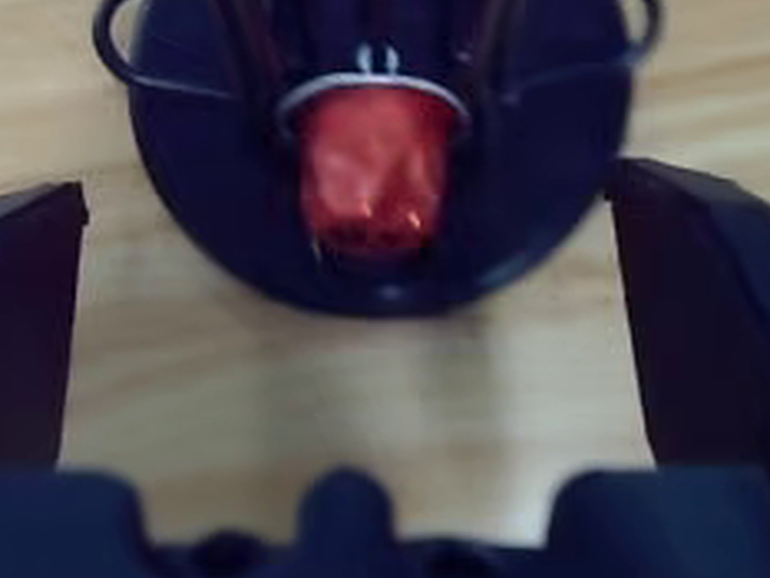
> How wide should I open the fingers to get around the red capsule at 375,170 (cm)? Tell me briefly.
The width across the red capsule at 375,170 works out to 2.9 cm.
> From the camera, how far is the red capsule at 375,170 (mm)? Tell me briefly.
Relative to the camera, the red capsule at 375,170 sits at a depth of 176 mm.
